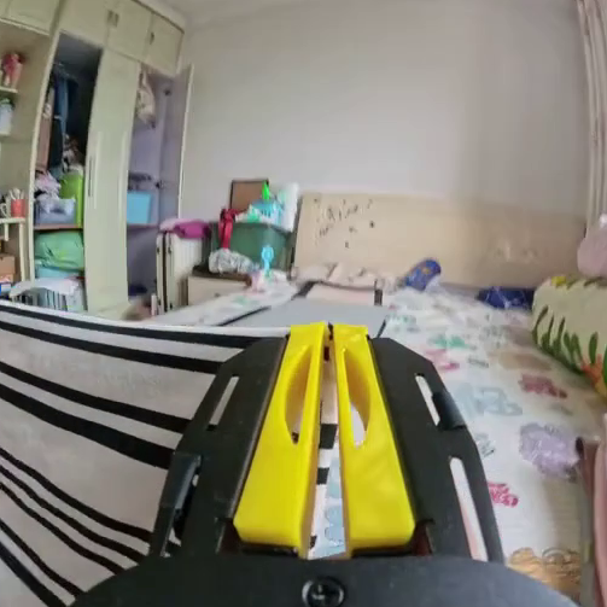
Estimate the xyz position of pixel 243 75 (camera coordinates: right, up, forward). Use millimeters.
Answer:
(-743, 2698, 3559)

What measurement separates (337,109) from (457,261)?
197.2cm

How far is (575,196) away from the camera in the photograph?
246.1cm

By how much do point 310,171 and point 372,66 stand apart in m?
1.309

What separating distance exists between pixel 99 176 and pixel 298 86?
2321 mm

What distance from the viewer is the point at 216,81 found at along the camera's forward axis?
368.1cm

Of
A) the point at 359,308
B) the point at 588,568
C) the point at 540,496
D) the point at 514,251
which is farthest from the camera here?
the point at 514,251

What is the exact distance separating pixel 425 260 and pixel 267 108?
239.6 cm

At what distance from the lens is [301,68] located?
3327 mm

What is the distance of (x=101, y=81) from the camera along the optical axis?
113.50 inches

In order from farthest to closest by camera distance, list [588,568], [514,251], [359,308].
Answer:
[514,251] > [359,308] > [588,568]

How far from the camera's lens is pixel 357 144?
10.619 feet

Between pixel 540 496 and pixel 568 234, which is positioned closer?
pixel 540 496

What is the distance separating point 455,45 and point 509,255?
2189 millimetres

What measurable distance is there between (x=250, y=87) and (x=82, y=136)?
193.3 centimetres

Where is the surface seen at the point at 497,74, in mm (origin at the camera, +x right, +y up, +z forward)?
(1802, 2269, 2566)

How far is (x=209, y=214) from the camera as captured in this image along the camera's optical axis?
150.90 inches

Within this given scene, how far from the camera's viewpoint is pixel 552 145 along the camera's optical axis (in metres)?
2.483

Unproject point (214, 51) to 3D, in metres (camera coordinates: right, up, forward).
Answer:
(-1.177, 3.227, 3.676)

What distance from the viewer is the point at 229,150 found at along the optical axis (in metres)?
3.703

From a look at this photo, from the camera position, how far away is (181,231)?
3.389 metres

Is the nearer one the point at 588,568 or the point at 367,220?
the point at 588,568

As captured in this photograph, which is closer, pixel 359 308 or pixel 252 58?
pixel 359 308
